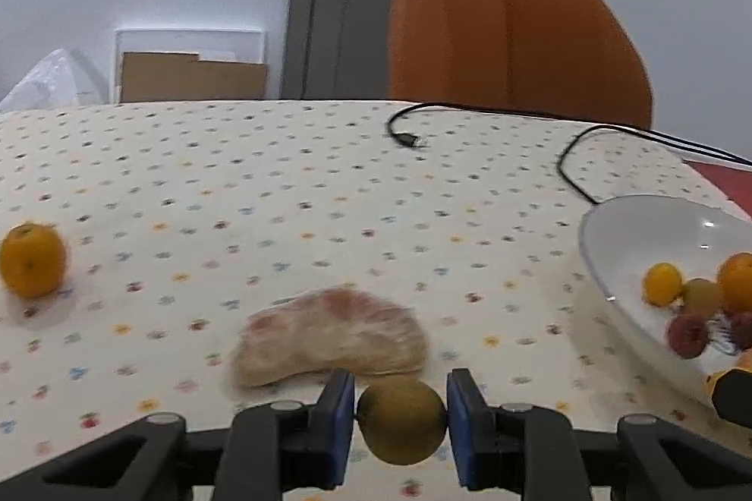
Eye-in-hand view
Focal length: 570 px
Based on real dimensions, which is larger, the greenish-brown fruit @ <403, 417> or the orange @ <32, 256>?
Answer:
The orange
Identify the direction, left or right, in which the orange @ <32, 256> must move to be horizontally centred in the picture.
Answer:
Right
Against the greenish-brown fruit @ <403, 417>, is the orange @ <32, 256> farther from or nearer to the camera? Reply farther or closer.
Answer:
Farther
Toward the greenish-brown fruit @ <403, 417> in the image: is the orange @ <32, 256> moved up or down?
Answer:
Down
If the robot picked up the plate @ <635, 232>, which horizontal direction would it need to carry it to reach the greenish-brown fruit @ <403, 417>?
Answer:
Left
